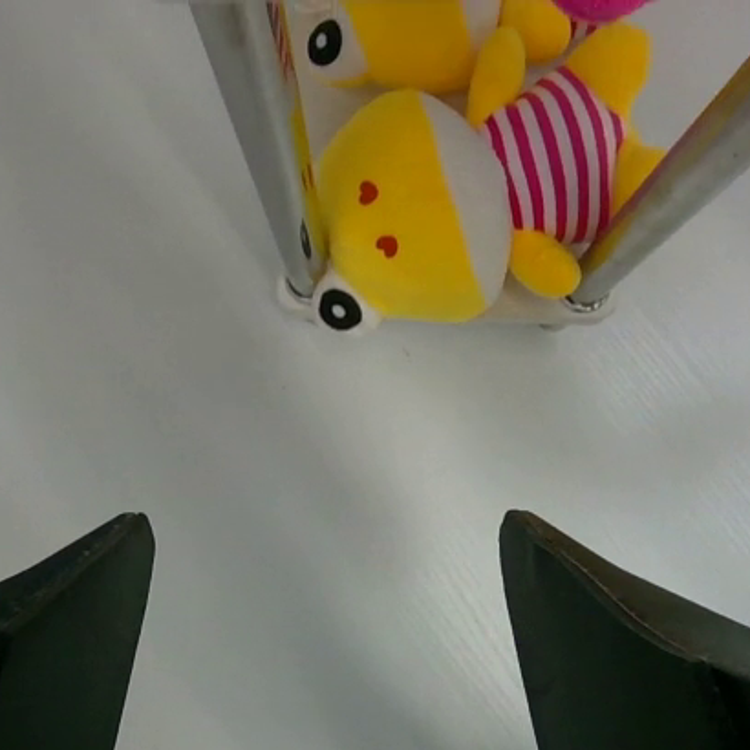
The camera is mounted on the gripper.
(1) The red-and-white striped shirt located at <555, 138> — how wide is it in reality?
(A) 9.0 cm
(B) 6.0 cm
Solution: B
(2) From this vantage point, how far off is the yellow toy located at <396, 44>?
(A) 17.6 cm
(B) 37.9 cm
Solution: B
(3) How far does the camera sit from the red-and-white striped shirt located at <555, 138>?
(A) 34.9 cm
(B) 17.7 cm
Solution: A
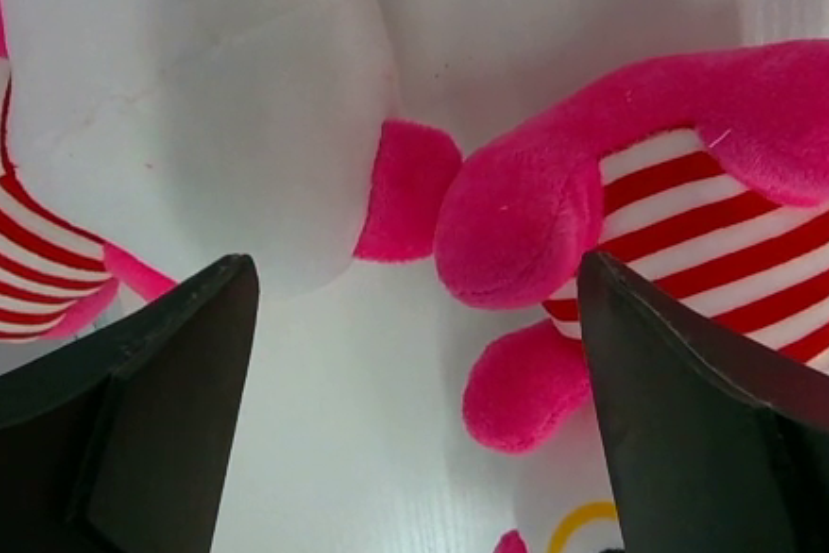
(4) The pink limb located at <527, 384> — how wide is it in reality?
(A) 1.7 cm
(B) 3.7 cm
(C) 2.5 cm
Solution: B
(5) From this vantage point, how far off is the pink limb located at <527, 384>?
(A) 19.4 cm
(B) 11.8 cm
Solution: A
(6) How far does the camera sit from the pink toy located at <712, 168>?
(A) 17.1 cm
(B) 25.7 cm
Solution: A
